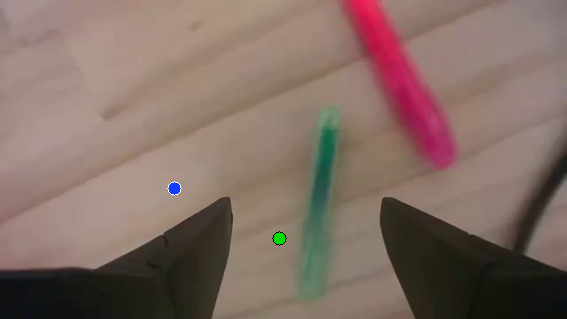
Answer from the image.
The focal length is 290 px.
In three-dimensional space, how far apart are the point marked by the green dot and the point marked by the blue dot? 2.2 inches
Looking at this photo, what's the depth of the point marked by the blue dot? 5.5 inches
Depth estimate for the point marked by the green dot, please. 5.4 inches
